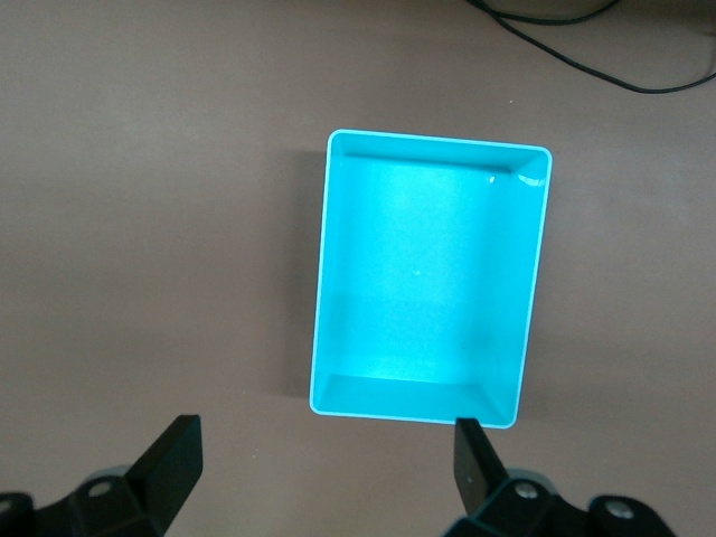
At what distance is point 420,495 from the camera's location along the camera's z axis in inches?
24.32

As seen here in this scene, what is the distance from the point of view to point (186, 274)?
22.86 inches

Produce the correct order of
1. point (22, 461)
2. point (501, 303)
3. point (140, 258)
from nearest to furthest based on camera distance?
1. point (501, 303)
2. point (140, 258)
3. point (22, 461)

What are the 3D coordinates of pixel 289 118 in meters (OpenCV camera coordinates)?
(-0.092, -0.195, 0.554)

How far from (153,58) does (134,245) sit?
0.792ft

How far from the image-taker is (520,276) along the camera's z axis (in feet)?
1.59

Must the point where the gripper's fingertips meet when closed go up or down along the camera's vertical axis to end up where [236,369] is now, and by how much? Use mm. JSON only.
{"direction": "down", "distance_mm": 78}

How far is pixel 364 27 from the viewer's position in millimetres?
540

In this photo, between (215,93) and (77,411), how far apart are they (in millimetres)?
480

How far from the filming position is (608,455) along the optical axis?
1.997 feet

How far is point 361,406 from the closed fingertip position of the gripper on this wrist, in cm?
35.6

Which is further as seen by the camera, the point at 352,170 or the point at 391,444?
the point at 391,444

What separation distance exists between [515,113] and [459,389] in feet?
1.20

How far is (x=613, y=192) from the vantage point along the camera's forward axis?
1.848 ft

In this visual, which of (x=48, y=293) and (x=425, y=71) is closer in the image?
(x=425, y=71)

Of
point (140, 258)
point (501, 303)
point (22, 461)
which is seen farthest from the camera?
point (22, 461)

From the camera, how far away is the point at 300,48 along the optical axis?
544 millimetres

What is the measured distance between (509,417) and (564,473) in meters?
0.23

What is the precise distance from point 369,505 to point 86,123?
0.65 m

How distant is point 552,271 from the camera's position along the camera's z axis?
1.891ft

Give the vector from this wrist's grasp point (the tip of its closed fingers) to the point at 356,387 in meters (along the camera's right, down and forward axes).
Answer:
(0.005, 0.092, 0.395)

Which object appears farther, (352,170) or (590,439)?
(590,439)

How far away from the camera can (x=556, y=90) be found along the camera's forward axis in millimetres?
548

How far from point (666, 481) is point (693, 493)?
0.04 metres

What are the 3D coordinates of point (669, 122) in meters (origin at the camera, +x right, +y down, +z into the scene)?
(0.398, -0.190, 0.552)

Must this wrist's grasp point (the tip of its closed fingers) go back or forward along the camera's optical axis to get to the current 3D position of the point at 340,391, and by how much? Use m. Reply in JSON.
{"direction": "forward", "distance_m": 0.383}

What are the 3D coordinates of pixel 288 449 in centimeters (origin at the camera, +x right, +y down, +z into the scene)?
(-10.3, 25.4, 61.1)
